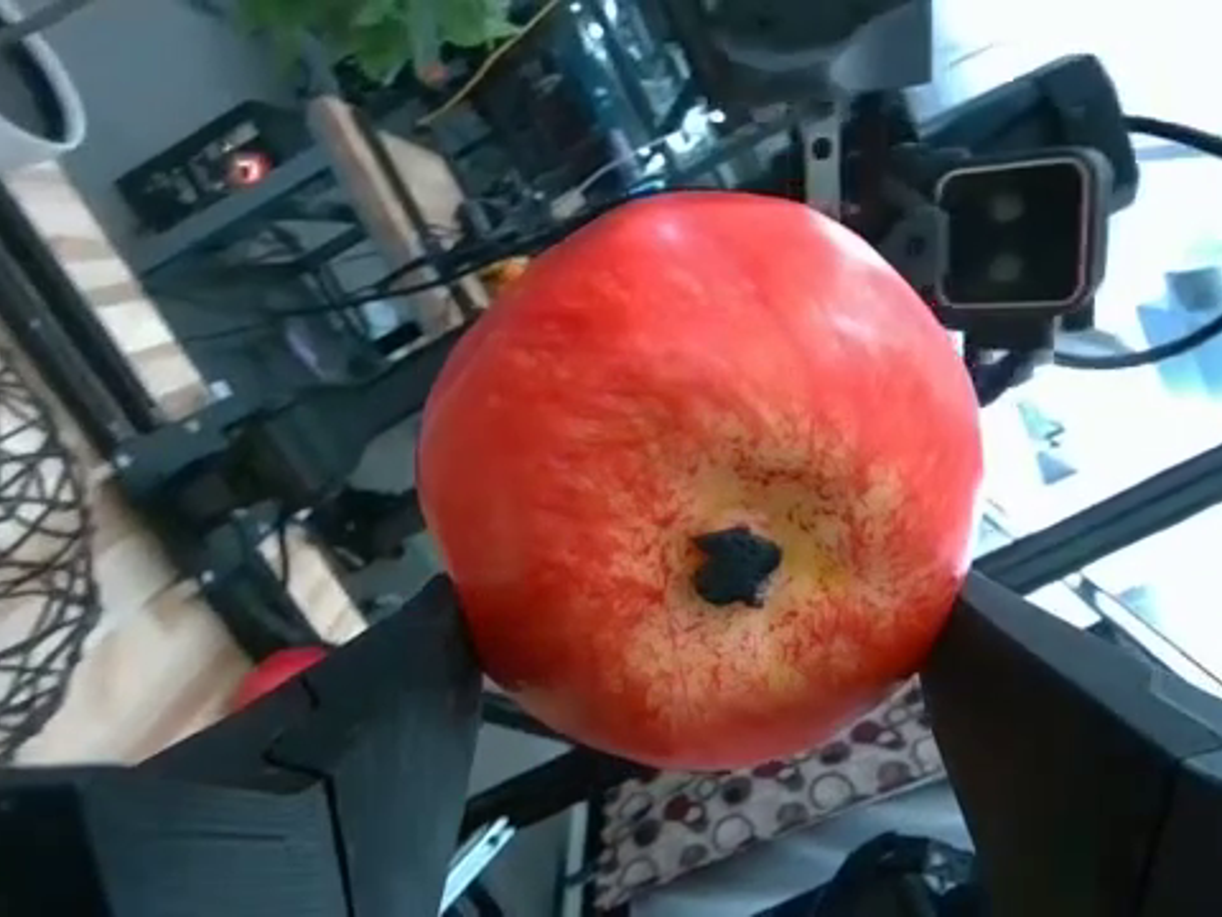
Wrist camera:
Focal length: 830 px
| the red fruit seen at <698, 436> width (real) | 6.3 centimetres |
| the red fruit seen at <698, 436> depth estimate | 8.4 centimetres |
